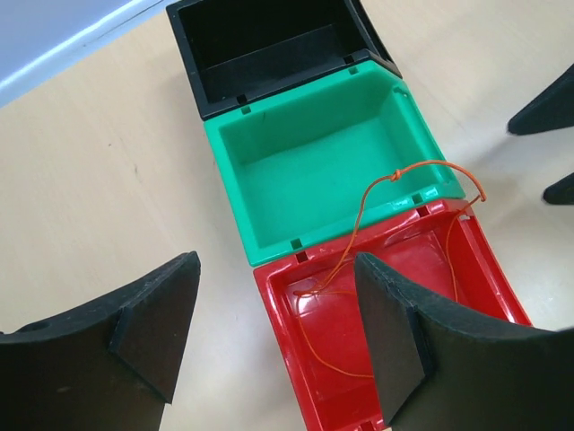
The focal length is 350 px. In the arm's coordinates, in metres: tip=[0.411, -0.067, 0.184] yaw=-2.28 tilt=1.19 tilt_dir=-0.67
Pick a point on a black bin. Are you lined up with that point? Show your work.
Black bin: at (247, 49)
Where the gripper would land, going straight down: (302, 294)
Error right in the image ≈ -0.049 m
Error up in the image ≈ 0.245 m
Image right, in the arm's axes = (cos(yaw), sin(yaw)) = (cos(-2.28), sin(-2.28)) = (-0.651, -0.759)
Image up, in the arm's axes = (-sin(yaw), cos(yaw)) = (0.759, -0.651)
Move = error right · image right + error up · image up = -0.049 · (-0.651, -0.759) + 0.245 · (0.759, -0.651) = (0.218, -0.122) m
Goal = tip + move = (0.411, -0.067) + (0.218, -0.122) = (0.629, -0.189) m
Distance to move = √(0.218² + (-0.122)²) = 0.250 m
Lined up (within 0.02 m)? 0.250 ≥ 0.02, so no
